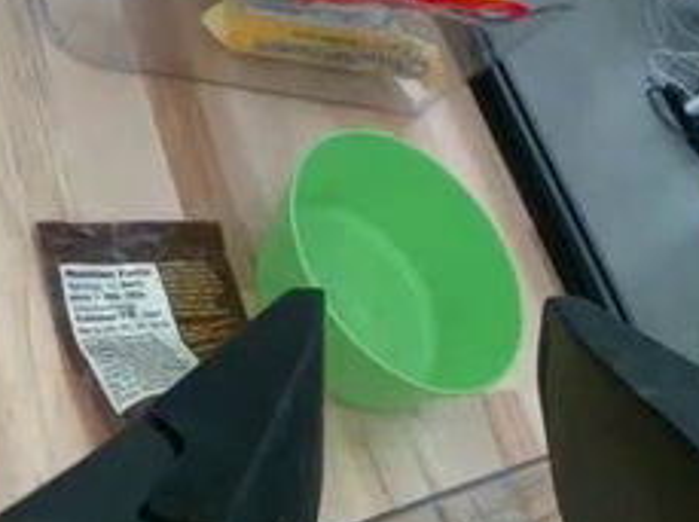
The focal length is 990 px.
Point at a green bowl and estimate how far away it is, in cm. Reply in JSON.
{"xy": [383, 227], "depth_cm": 45.7}
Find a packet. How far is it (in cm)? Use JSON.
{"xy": [138, 273], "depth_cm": 37.0}
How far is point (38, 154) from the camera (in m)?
0.37
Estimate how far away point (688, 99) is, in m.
3.06
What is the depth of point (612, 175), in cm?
261.4
